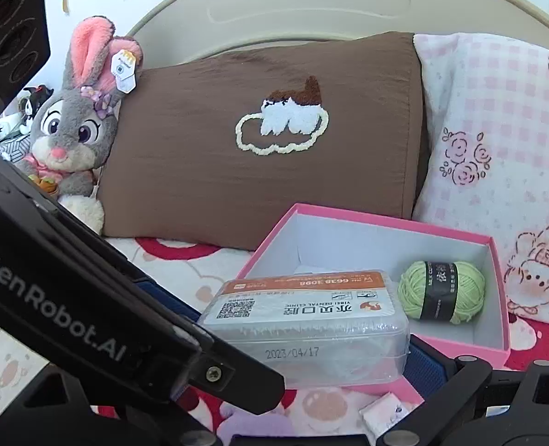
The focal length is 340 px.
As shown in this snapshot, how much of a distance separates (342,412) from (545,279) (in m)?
0.336

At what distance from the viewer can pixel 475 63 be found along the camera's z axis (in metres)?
0.356

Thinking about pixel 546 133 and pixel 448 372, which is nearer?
pixel 448 372

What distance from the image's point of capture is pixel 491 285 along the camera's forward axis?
351 millimetres

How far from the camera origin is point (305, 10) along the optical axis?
52.8cm

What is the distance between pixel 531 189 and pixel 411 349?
0.388 meters

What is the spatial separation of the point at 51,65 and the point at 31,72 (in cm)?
147.7

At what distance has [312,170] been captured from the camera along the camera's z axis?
480mm

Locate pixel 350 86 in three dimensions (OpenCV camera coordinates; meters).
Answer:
(0.102, -0.192, 0.445)

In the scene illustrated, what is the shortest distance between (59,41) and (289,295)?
4.899 ft

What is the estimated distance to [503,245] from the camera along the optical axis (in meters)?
0.391

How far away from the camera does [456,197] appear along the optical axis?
0.419m

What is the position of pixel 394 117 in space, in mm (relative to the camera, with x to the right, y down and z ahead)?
(158, -146, 431)

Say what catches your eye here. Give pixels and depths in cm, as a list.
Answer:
- small white packet (383, 414): 29.5 cm
- pink checked pillow (547, 165): 33.6 cm
- brown pillow (256, 141): 51.6 cm
- rabbit toy (76, 128): 59.7 cm
- open pink box (498, 312): 30.0 cm

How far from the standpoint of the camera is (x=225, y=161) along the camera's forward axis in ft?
1.779

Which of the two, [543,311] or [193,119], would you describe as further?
[193,119]

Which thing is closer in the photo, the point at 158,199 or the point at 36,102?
the point at 158,199

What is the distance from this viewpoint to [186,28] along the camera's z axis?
66.2 cm
